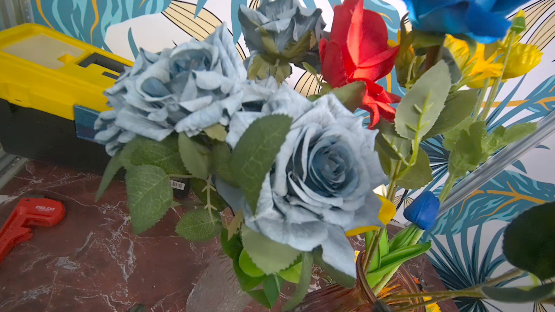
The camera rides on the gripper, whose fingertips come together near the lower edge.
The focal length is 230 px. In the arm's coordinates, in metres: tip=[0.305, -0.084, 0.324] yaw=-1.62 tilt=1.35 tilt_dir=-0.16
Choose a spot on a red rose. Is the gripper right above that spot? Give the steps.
Red rose: at (358, 42)
Where the gripper would land: below the picture
Error right in the picture ≈ 0.030 m
Error up in the picture ≈ 0.132 m
Picture right, in the arm's axes = (cos(yaw), sin(yaw)) = (cos(-1.62), sin(-1.62)) = (-0.049, -0.999)
Picture up, in the arm's axes = (-sin(yaw), cos(yaw)) = (0.999, -0.049)
Move = error right × picture right + error up × picture up = 0.030 × (-0.049, -0.999) + 0.132 × (0.999, -0.049) = (0.130, -0.036) m
New position = tip + move = (0.305, -0.084) + (0.130, -0.036) = (0.435, -0.120) m
Distance to move = √(0.130² + (-0.036)²) = 0.135 m
Lined up (within 0.02 m)? 0.135 ≥ 0.02, so no
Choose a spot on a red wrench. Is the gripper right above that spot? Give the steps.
Red wrench: at (20, 223)
Where the gripper would land: below the picture
Error right in the picture ≈ -0.245 m
Error up in the picture ≈ 0.179 m
Picture right, in the arm's axes = (cos(yaw), sin(yaw)) = (cos(-1.62), sin(-1.62)) = (-0.049, -0.999)
Picture up, in the arm's axes = (-sin(yaw), cos(yaw)) = (0.999, -0.049)
Move = error right × picture right + error up × picture up = -0.245 × (-0.049, -0.999) + 0.179 × (0.999, -0.049) = (0.191, 0.236) m
New position = tip + move = (0.305, -0.084) + (0.191, 0.236) = (0.496, 0.152) m
Distance to move = √(0.191² + 0.236²) = 0.304 m
Lined up (within 0.02 m)? 0.304 ≥ 0.02, so no
